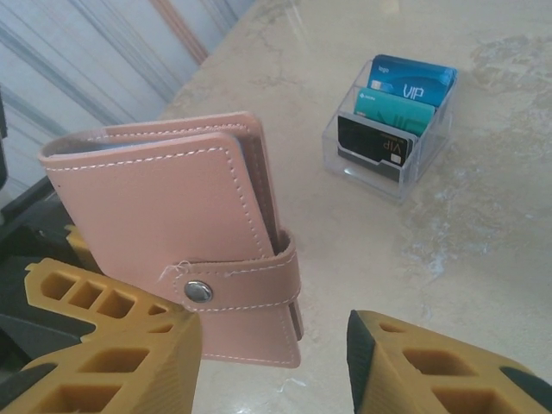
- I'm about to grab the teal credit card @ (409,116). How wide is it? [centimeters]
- 2.9cm
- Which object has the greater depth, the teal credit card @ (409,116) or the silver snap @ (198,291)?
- The teal credit card
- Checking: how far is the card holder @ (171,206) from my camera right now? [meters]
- 0.099m
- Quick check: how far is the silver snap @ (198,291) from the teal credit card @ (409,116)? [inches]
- 11.6in
